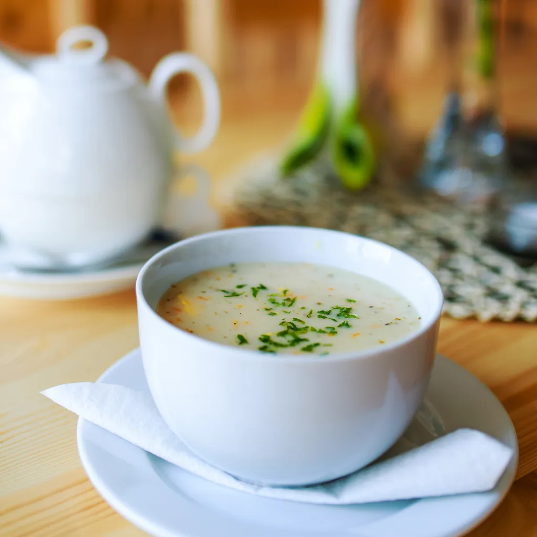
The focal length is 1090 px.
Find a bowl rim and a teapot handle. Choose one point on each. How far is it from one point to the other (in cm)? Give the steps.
Bowl rim: at (284, 356), depth ≈ 39.7 cm
Teapot handle: at (207, 95), depth ≈ 69.0 cm
Gap across the image ≈ 14.9 cm
Depth gap = 69.0 - 39.7 = 29.3 cm
Distance = sqrt(gap across the image^2 + depth gap^2) = sqrt(14.9^2 + 29.3^2) = 32.9 cm
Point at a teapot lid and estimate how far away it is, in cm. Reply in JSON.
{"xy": [84, 63], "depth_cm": 63.7}
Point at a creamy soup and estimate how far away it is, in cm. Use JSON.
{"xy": [288, 308], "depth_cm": 47.6}
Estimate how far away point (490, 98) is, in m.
0.801
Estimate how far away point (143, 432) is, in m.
0.446
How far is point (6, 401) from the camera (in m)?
0.510
